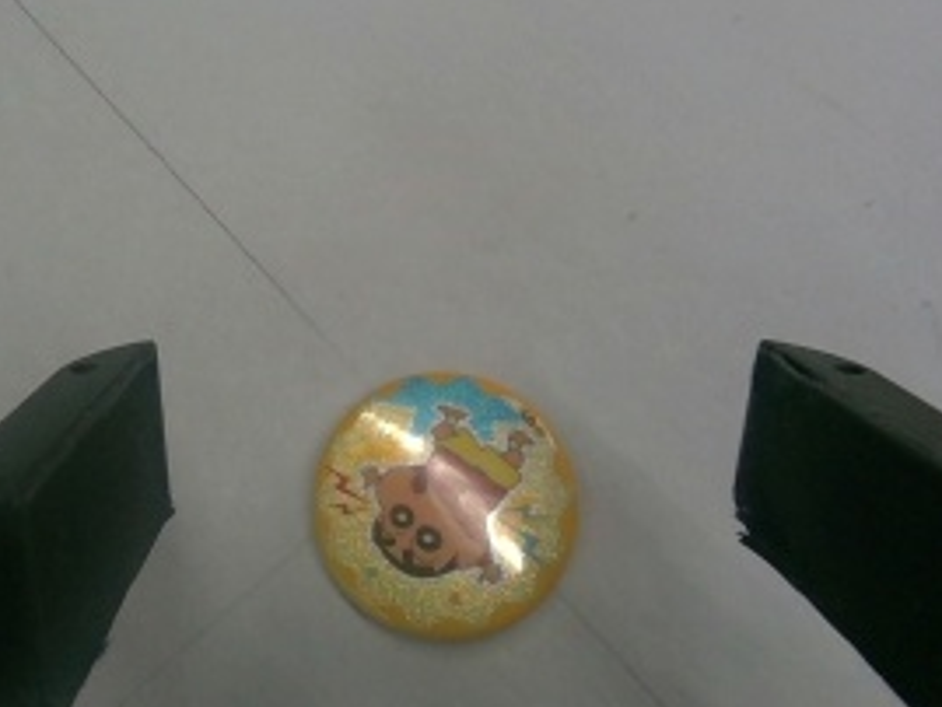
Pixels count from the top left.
Confirm or deny: the round cartoon badge is wider than 8 centimetres.
(A) No
(B) Yes
A
Checking: how far is the round cartoon badge from my camera right now?
(A) 12.5 centimetres
(B) 6.8 centimetres
A
